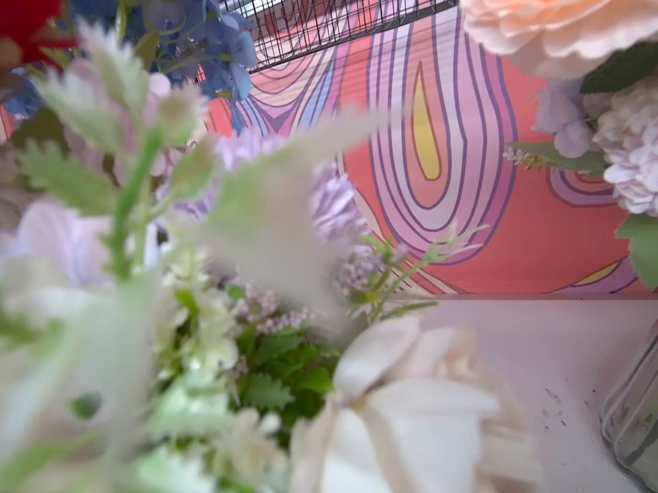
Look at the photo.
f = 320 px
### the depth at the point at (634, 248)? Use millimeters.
Close to 203 mm.

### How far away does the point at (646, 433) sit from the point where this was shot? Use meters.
I'd say 0.295 m.

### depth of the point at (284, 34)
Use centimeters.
Around 45.7 cm.

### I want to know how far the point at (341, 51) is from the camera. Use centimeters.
The point at (341, 51) sits about 45.4 cm away.

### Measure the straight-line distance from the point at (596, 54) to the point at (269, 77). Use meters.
It's about 0.462 m.

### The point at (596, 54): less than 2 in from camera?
No

